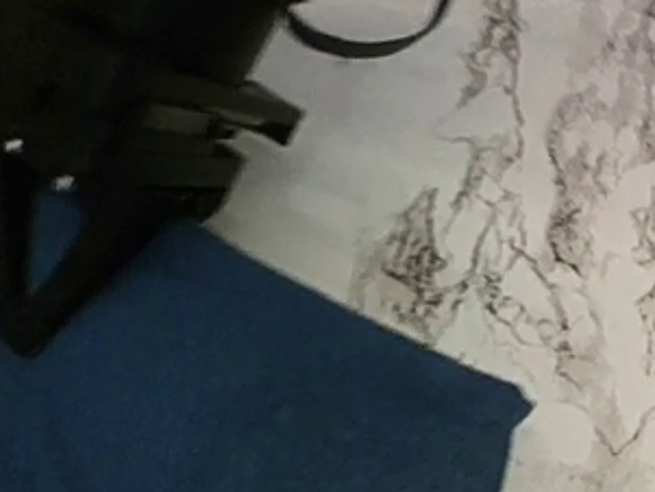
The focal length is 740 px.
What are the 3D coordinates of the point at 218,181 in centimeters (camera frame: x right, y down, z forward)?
(-2.9, -1.7, 19.4)

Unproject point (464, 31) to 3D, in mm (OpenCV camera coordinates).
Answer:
(57, -90, 297)

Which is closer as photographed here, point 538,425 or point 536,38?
point 538,425

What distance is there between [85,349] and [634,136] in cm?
22.0

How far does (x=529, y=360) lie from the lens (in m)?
0.23

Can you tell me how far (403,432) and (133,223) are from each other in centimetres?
9.9

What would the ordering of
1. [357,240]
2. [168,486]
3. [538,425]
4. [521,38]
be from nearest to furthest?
[168,486], [538,425], [357,240], [521,38]

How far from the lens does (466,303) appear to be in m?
0.24

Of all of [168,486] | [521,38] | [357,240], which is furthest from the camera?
[521,38]

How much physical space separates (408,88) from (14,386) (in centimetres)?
17.9

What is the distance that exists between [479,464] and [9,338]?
0.15 meters

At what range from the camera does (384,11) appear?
0.983 ft

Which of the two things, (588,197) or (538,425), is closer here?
(538,425)

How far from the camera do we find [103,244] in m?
0.19

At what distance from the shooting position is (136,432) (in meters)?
0.21

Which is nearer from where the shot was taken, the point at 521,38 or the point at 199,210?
the point at 199,210

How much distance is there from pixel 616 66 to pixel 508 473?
0.18 metres

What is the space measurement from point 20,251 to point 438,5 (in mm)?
200

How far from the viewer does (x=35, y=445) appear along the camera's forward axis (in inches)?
7.95

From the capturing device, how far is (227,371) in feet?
0.71

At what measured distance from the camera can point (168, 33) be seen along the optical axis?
0.541 ft

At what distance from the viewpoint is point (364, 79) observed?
28.2cm

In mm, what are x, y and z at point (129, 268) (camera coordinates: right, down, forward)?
(-62, 7, 224)
